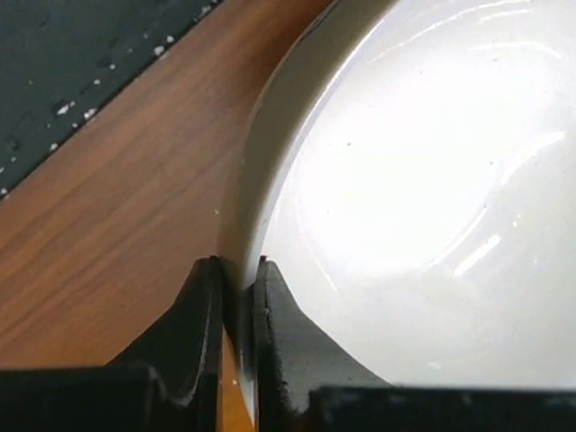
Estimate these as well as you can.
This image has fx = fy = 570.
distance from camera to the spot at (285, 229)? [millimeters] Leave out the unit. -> 176
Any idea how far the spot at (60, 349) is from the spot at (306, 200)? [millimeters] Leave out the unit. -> 197
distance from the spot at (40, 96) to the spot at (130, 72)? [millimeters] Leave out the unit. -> 40
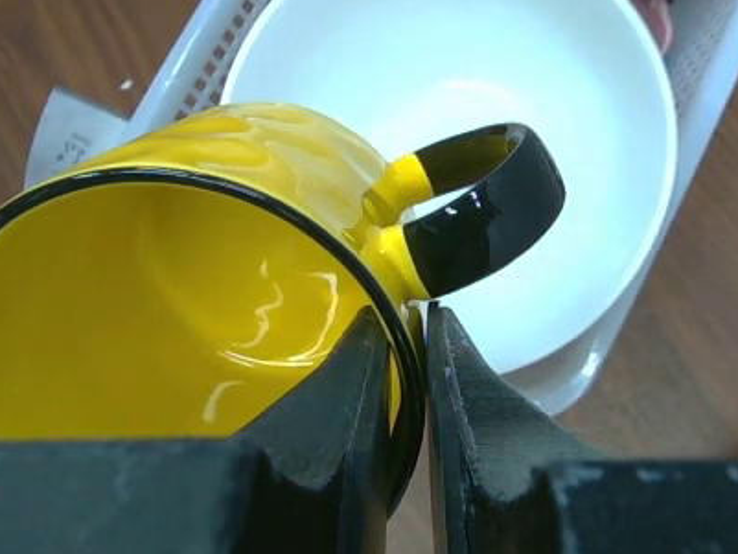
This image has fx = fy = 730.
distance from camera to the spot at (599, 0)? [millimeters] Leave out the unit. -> 267
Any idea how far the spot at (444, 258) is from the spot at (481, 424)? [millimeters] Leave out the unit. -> 49
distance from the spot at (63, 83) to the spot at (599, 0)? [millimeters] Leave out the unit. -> 403
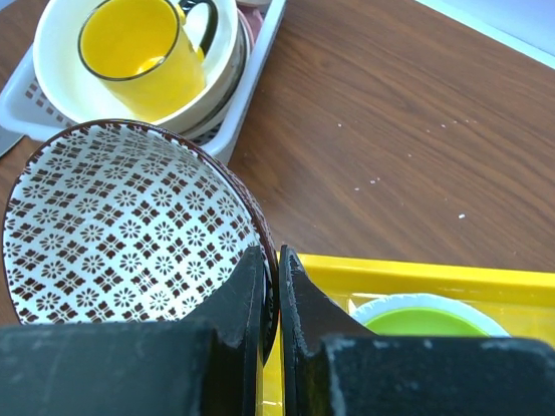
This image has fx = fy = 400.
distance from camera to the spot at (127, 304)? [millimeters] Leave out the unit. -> 188
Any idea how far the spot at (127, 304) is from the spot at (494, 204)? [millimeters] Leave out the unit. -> 364
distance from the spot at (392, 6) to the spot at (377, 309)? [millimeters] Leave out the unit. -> 415
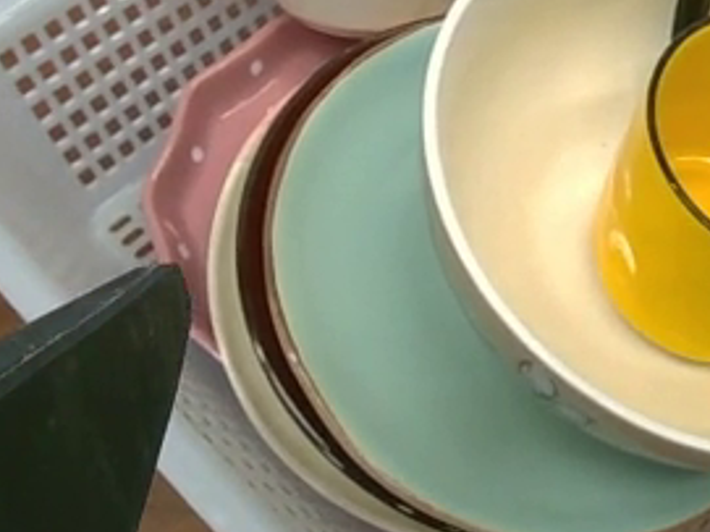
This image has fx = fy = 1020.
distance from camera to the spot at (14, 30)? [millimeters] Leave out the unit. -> 410
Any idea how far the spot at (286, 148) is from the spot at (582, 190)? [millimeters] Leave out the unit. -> 102
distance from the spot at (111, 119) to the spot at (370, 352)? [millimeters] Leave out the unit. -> 189
